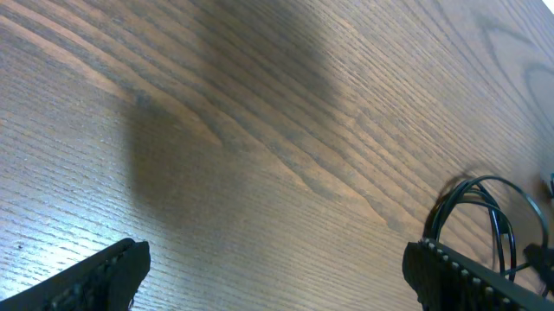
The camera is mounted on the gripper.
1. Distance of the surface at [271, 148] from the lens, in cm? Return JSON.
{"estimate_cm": 20.7}
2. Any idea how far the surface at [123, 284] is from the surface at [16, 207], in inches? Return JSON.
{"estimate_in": 4.6}
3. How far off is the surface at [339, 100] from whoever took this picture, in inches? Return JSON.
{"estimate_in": 9.1}
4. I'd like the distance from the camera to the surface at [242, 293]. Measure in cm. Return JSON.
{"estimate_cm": 19.7}
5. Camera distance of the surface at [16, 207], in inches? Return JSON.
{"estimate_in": 5.8}
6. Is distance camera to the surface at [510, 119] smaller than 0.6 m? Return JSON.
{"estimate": true}
